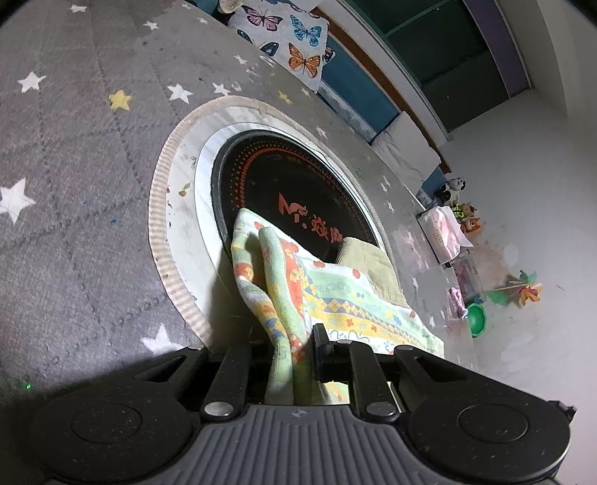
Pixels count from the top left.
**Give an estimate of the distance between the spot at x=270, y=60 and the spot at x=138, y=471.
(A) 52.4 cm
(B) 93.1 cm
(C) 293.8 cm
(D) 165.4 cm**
A

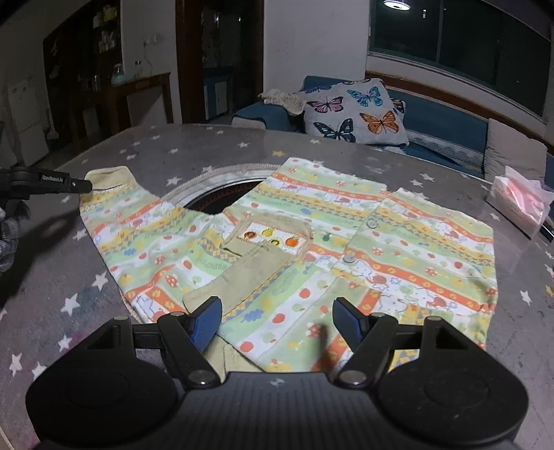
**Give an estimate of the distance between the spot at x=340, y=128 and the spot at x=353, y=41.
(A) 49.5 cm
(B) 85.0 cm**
B

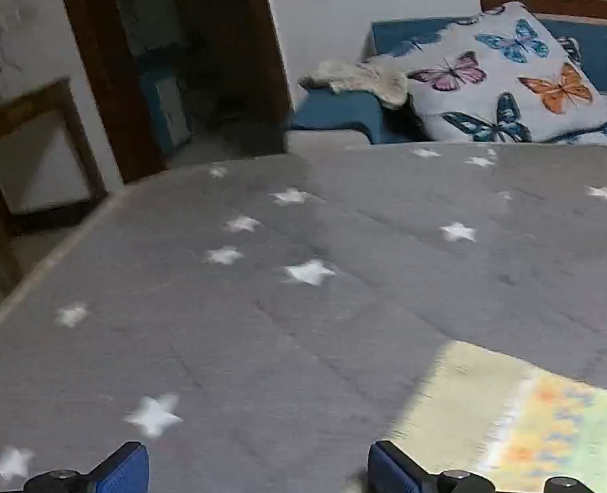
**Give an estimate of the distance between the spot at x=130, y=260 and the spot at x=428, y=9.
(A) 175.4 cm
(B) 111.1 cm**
A

